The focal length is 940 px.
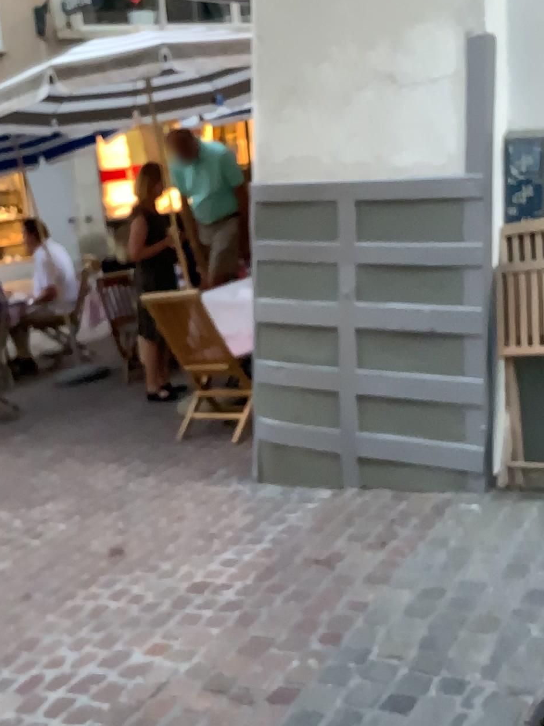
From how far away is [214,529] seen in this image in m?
3.95

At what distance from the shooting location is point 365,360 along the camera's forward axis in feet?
13.1

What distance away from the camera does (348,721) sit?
243cm

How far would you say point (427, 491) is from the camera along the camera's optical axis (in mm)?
3938

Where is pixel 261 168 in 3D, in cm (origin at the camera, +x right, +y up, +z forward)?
(-4, 86, 414)

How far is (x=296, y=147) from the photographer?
3.99 metres

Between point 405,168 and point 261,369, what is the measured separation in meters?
1.14

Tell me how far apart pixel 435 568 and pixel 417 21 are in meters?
2.05

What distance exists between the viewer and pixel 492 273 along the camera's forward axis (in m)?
3.63

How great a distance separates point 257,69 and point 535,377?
5.80ft

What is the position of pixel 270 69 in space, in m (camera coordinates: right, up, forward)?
(-0.01, 1.26, 4.02)

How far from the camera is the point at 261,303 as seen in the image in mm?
4255

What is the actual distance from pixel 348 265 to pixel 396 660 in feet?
5.88

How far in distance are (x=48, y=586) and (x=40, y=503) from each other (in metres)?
1.10

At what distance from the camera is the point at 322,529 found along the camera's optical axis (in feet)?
12.0

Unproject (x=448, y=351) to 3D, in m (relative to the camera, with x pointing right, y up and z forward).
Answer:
(0.71, 0.05, 3.76)

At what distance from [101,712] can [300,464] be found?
180cm

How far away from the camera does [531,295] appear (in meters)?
3.60
